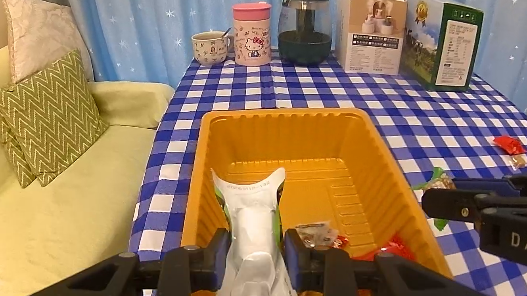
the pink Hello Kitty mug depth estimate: 60.6 cm.
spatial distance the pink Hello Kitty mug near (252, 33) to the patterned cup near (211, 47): 9.9 cm.
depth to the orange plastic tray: 28.3 cm.
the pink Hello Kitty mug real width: 8.1 cm.
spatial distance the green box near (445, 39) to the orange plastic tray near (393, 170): 39.9 cm.
